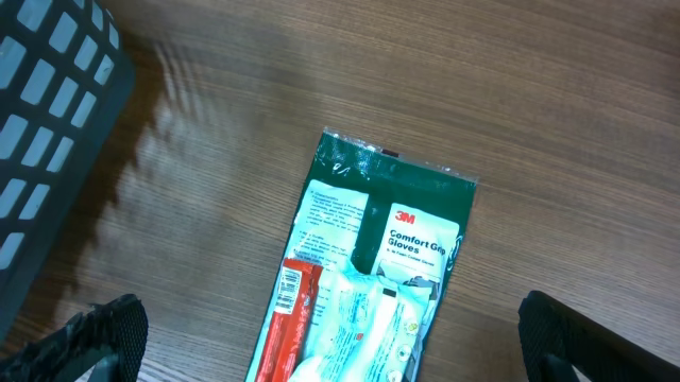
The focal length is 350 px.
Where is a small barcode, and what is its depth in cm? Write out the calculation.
Pixel: (289, 282)
Opposite edges: (283, 313), (292, 270)
Span in the image = sqrt((292 - 283)^2 + (313 - 270)^2) = 44 px
Actual span ≈ 3.2 cm
Distance = focal length * actual span / span in the image = 350 * 3.2 / 44 = 25.5 cm
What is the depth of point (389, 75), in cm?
31.9
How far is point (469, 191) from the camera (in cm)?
30.1
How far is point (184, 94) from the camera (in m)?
0.309
